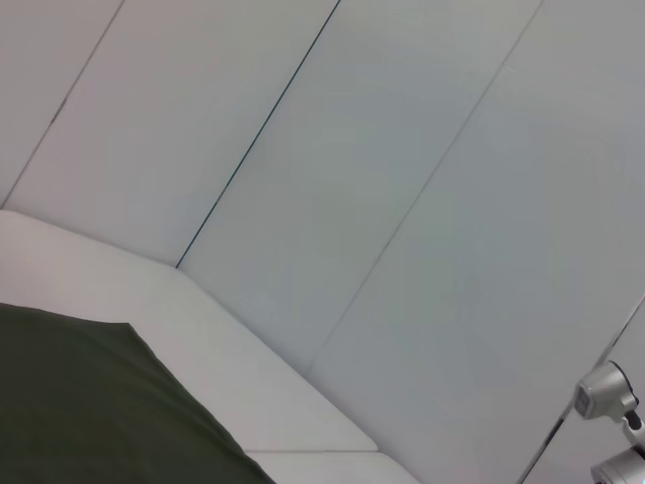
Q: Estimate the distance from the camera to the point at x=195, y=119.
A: 44.3 inches from the camera.
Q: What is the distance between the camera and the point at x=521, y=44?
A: I'd say 40.0 inches.
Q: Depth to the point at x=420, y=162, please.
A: Roughly 41.8 inches from the viewpoint.
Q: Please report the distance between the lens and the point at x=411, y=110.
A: Around 43.0 inches.
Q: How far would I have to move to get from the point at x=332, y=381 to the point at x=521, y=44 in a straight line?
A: Estimated: 25.2 inches.
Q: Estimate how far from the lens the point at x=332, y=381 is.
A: About 41.6 inches.
